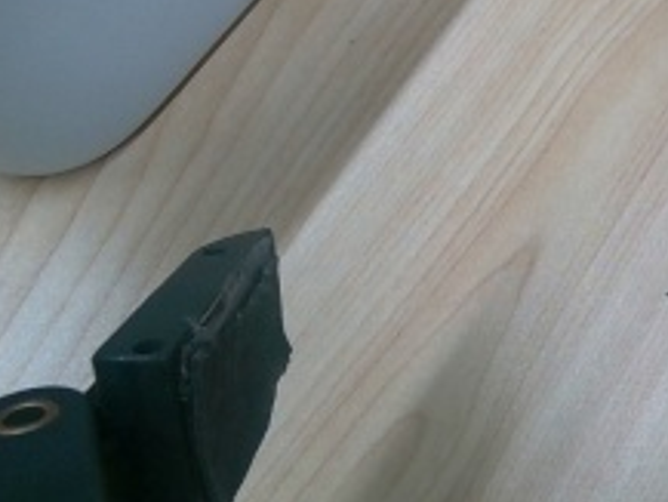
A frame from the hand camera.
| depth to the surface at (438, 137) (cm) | 16.9 |
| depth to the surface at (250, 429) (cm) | 9.2 |
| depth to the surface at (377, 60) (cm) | 17.6 |
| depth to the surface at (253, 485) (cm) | 14.7 |
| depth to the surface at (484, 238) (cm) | 16.0 |
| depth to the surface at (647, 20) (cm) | 17.6 |
